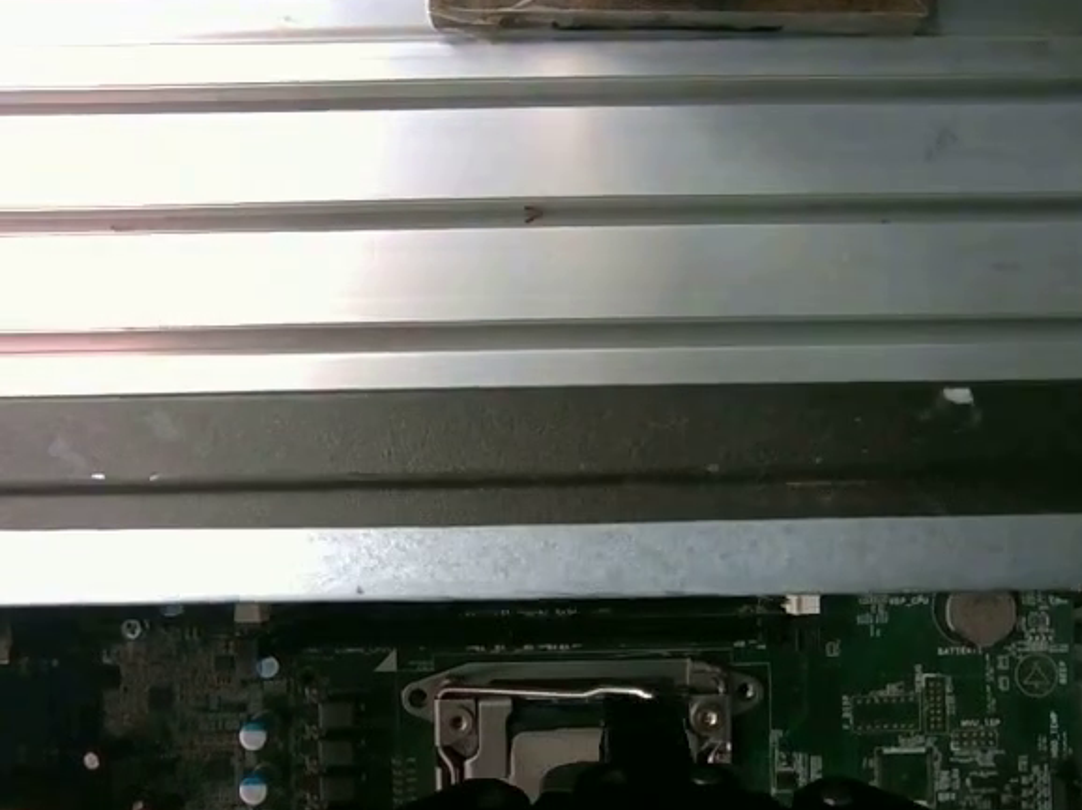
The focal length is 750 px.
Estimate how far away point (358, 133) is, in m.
0.242
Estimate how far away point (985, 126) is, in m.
0.241
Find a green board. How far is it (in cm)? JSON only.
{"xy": [901, 717], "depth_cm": 21.3}
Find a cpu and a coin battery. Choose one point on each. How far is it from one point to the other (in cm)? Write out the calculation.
Cpu: at (547, 749), depth ≈ 20.3 cm
Coin battery: at (978, 618), depth ≈ 20.8 cm
Difference in the image plane ≈ 12.6 cm
Depth difference = 20.8 − 20.3 = 0.5 cm
Distance = √(difference in the image plane² + depth difference²) = √(12.6² + 0.5²) = 12.6 cm
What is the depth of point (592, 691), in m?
0.208
